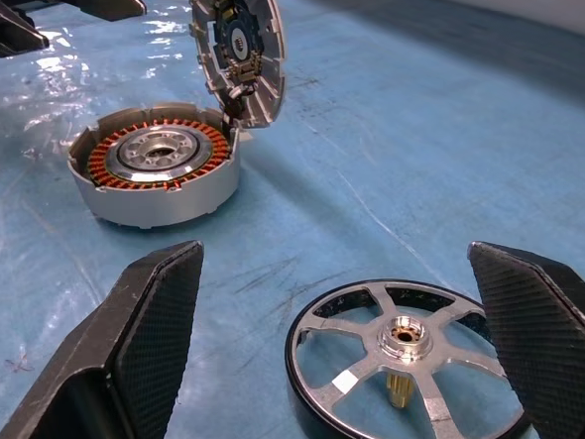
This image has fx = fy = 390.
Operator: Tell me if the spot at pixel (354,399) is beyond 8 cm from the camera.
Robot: yes
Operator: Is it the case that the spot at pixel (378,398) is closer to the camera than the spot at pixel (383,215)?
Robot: yes
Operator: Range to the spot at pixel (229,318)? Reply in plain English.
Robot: Its depth is about 17.1 cm.
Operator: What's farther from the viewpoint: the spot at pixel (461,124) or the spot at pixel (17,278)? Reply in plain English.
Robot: I think the spot at pixel (461,124).
